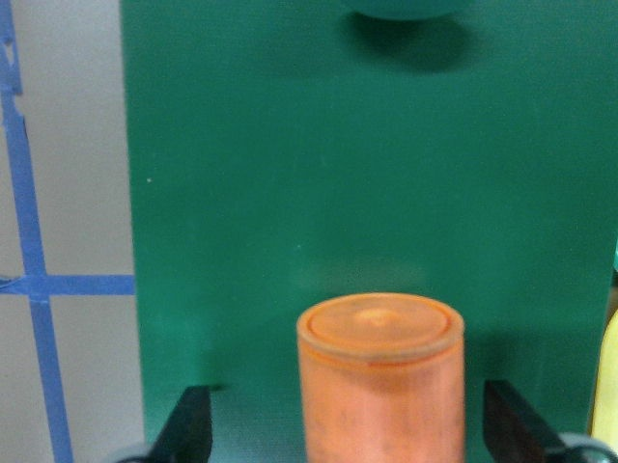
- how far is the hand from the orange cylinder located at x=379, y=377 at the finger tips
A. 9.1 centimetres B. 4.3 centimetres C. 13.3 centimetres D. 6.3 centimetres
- B.
